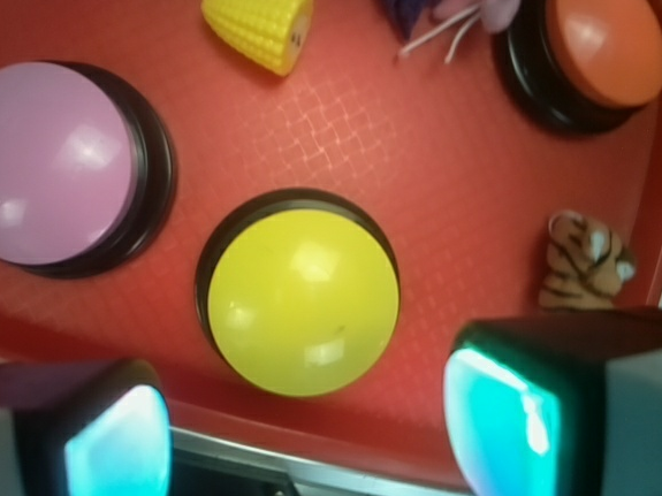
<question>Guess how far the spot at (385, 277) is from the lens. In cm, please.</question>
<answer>14.2</answer>
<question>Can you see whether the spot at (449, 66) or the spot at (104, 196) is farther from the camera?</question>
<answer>spot at (449, 66)</answer>
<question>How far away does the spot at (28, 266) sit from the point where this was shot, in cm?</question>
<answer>12.5</answer>
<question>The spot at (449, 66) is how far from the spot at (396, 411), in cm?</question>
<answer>16.3</answer>
